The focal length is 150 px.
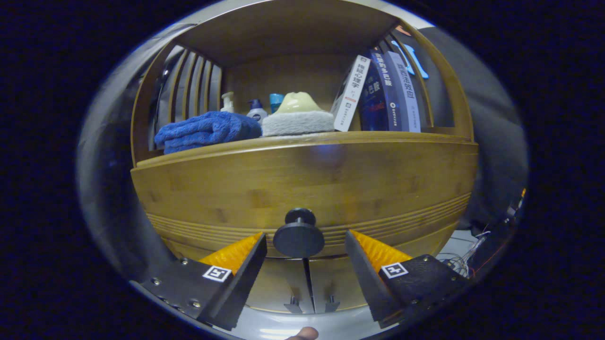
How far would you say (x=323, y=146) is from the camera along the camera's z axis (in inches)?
4.75

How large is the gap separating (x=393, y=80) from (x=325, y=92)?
0.240m

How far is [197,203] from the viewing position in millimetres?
134

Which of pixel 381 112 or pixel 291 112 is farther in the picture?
pixel 381 112

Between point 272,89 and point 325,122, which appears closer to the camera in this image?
point 325,122

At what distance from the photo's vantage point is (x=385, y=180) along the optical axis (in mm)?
131

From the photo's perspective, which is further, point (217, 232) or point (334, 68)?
point (334, 68)

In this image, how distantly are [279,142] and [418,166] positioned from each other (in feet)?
0.454

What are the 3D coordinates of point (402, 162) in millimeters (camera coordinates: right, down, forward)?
(92, -15, 125)

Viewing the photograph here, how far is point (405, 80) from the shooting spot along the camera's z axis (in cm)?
21.7

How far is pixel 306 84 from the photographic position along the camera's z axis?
42.1 centimetres

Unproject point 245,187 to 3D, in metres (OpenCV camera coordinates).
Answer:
(-0.053, 0.012, 0.130)

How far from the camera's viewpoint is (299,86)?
1.389 feet

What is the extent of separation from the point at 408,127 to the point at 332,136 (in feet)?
0.799

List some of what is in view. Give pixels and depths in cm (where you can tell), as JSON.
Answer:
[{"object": "countertop", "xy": [359, 137], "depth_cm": 12.5}, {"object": "round black knob", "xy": [299, 235]}, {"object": "folded blue towel", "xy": [203, 130], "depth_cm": 17.8}]

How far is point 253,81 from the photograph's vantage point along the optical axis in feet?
1.358

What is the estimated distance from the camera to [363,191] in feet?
0.437
